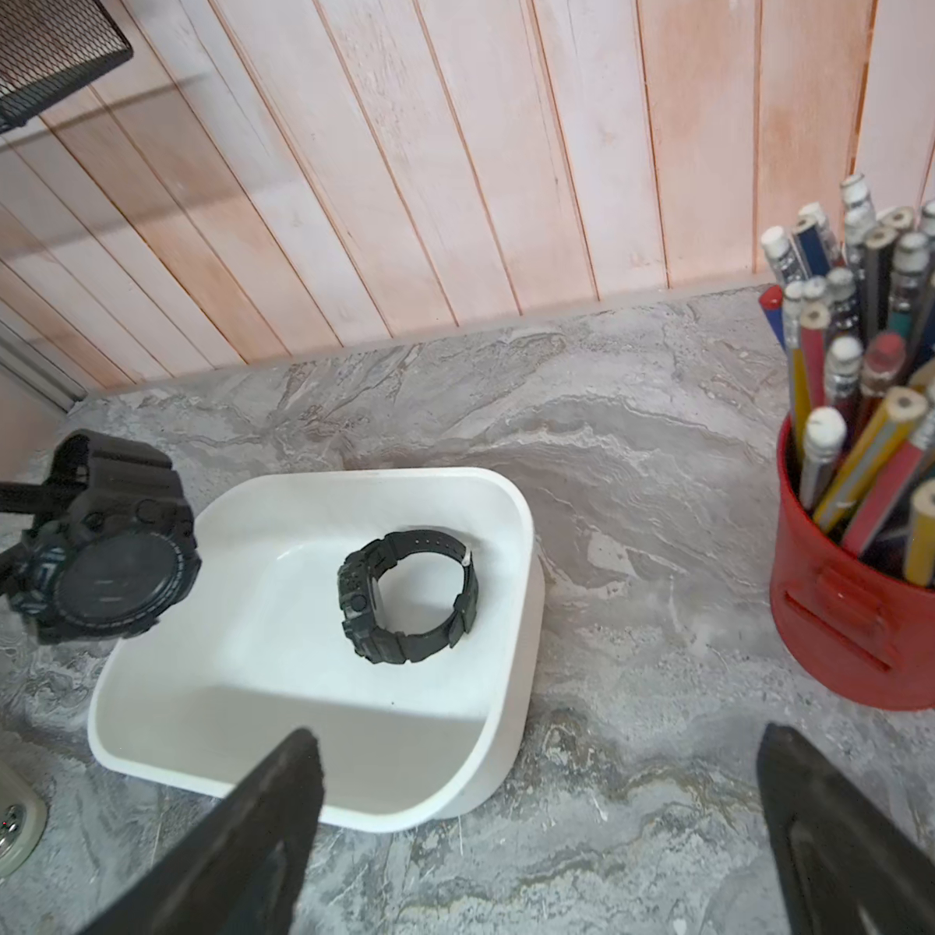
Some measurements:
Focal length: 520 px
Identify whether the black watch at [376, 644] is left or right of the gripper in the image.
left
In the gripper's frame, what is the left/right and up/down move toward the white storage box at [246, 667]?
left by 200 mm; down by 180 mm
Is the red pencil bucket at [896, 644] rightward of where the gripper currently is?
yes
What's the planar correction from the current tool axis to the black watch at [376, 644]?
left by 96 mm; down by 127 mm
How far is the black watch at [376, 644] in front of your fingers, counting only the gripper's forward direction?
154 mm
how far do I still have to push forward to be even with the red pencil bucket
74 mm
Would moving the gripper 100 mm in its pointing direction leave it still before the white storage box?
yes
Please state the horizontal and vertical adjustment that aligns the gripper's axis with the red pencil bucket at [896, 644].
right by 121 mm; down by 46 mm
